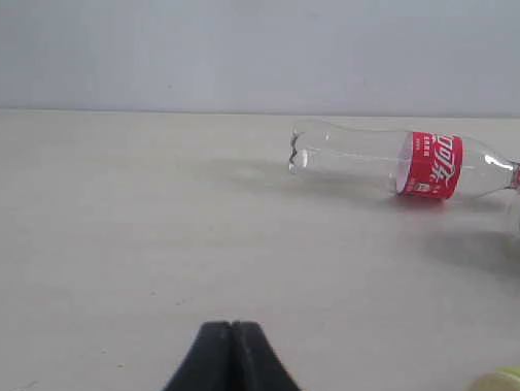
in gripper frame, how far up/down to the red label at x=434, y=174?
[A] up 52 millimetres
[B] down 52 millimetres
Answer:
[B]
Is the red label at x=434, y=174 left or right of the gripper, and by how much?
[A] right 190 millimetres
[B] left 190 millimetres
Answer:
[A]
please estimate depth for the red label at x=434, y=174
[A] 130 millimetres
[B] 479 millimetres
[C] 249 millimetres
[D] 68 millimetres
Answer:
[B]
